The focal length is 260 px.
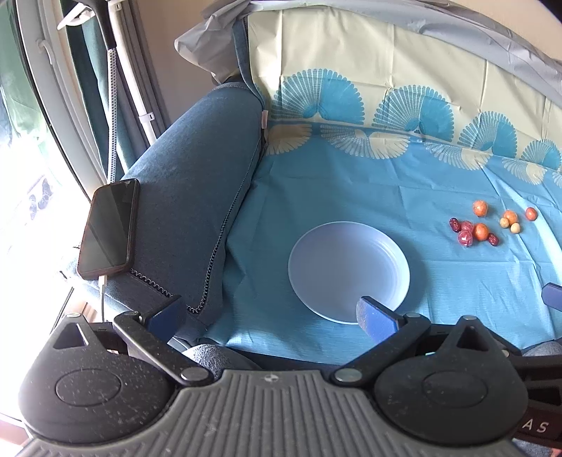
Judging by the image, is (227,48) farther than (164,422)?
Yes

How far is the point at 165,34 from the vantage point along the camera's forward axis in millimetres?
703

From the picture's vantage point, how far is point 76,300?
82.5cm

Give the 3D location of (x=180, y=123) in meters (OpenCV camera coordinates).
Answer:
(-0.199, -0.237, 0.497)

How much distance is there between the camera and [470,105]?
0.541 meters

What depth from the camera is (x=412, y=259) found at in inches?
16.30

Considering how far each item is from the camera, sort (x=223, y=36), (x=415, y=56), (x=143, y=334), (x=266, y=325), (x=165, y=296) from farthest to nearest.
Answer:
(x=223, y=36)
(x=415, y=56)
(x=266, y=325)
(x=165, y=296)
(x=143, y=334)

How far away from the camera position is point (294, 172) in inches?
23.76

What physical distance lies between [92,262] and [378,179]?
1.888 feet

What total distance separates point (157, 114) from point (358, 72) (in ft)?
2.528

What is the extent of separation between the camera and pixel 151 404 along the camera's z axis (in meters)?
0.045

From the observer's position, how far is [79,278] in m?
0.242

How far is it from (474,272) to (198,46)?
0.858 m

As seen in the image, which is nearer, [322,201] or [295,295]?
[295,295]

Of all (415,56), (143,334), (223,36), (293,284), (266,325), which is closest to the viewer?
(143,334)

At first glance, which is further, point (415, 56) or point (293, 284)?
point (415, 56)

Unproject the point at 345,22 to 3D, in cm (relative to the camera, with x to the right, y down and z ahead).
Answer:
(19.0, -55.7, 49.9)

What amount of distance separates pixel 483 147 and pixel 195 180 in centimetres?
84.6

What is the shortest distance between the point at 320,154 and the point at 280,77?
9.69 inches

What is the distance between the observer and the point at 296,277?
39.0 cm

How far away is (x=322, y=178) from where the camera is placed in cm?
58.0

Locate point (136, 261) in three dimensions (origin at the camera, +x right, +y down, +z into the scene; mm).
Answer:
(-157, 31, 269)

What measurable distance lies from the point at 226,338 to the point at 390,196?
43.6cm
